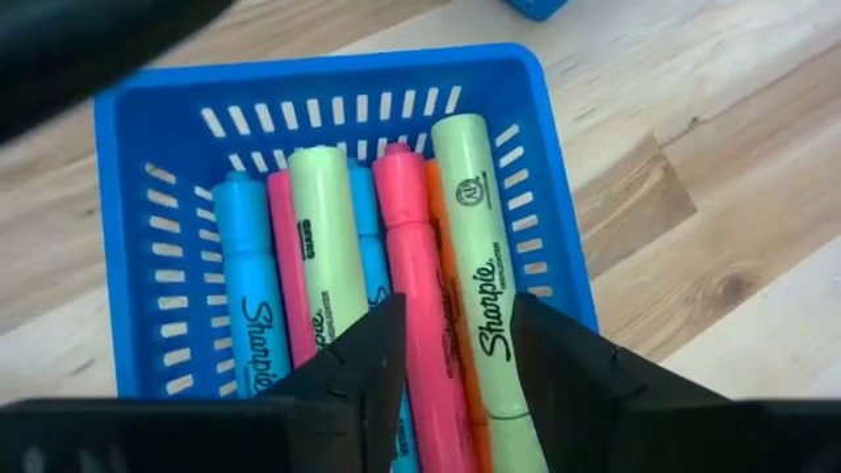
- In this wrist-cam shot, is the blue basket at pixel (193, 122) on the left or the right side of the fingers?
- Left
- For the gripper to line up with the pink highlighter at pixel (436, 392), what vertical move in the gripper's frame is needed?
- Down 3.0 cm
- Is the pale green marker at pixel (460, 132) still farther away than 6 cm along the line the tool tip is pointing?
- No
- Estimate the left/right move needed to align the gripper with the pink highlighter at pixel (436, 392).
- Left 0.6 cm
- In the wrist camera image, does the gripper need to move up or down to point straight at the blue basket at pixel (193, 122)?
- Up
